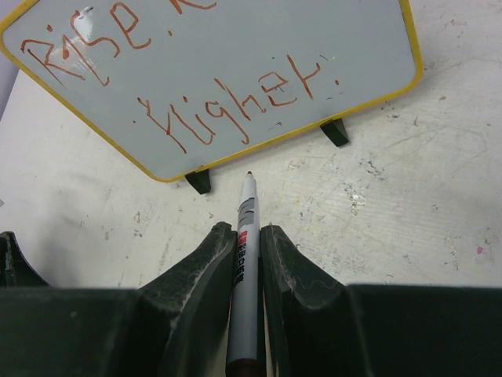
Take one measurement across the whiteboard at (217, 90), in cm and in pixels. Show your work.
True span ≈ 31.9 cm
Endpoints: (48, 90), (406, 90)
Apparent span = 406 - 48 = 358 px
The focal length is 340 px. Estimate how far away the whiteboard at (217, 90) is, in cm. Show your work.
Distance from the camera = focal length × true span / apparent span = 340 × 31.9 / 358 = 30.3 cm
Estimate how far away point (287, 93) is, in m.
0.30
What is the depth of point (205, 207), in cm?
39.0
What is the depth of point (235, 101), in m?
0.31
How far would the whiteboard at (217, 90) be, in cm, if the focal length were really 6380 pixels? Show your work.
Distance from the camera = focal length × true span / apparent span = 6380 × 31.9 / 358 = 568.5 cm
